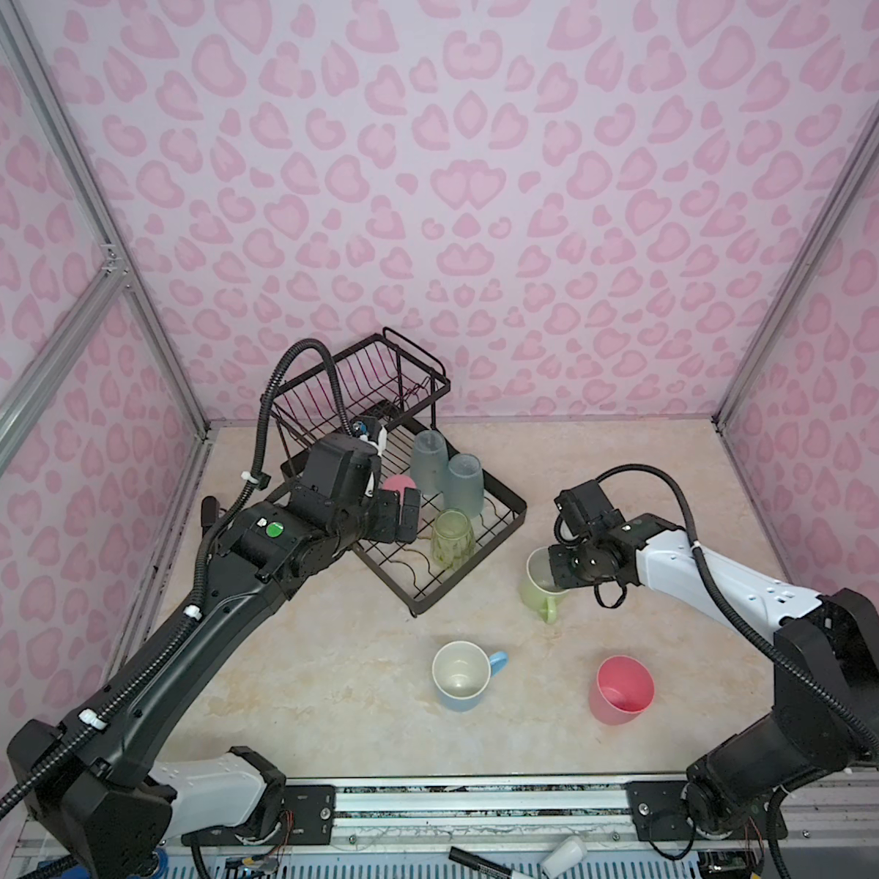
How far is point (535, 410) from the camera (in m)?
1.252
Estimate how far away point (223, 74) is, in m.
0.769
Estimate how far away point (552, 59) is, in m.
0.766
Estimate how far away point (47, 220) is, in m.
0.793
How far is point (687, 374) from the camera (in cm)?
118.0
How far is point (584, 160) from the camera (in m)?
0.862
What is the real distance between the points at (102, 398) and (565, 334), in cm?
86.0
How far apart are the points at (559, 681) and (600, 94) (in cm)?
88.7
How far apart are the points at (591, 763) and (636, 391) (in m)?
0.763
